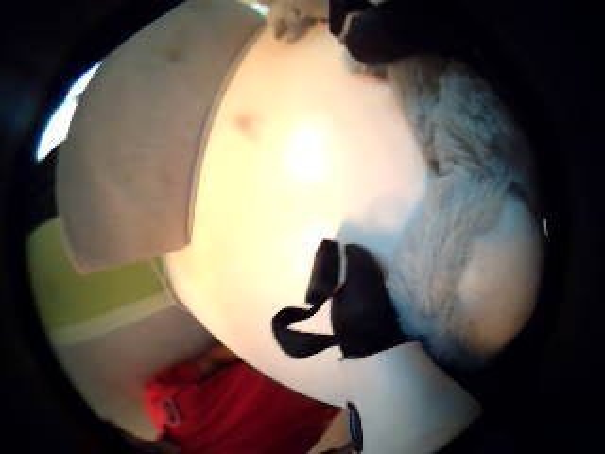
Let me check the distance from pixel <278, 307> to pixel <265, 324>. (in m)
I get 0.041 meters.

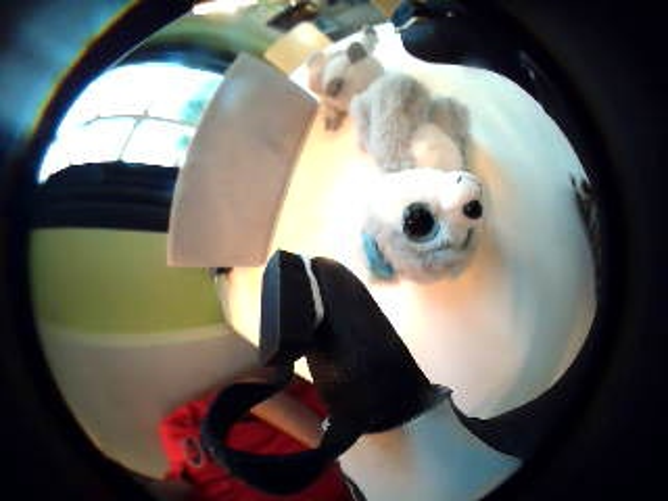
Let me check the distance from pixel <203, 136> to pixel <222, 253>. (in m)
I get 0.177 meters.

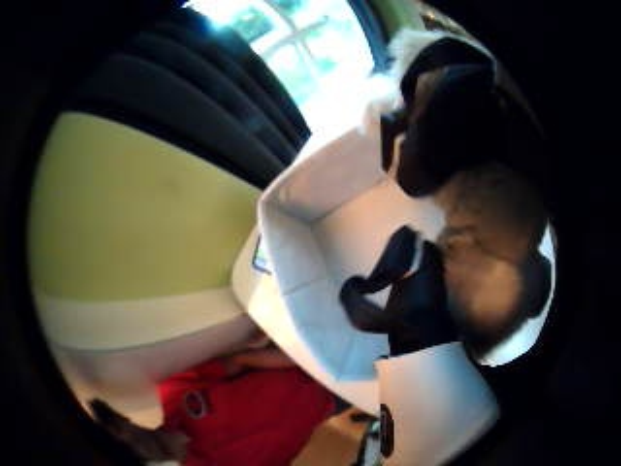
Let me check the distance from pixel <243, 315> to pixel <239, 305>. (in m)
I get 0.034 meters.

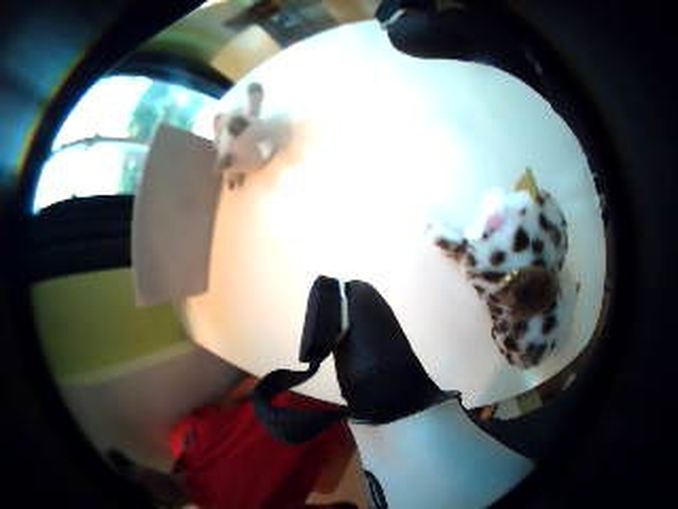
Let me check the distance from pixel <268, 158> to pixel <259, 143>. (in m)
I get 0.027 meters.

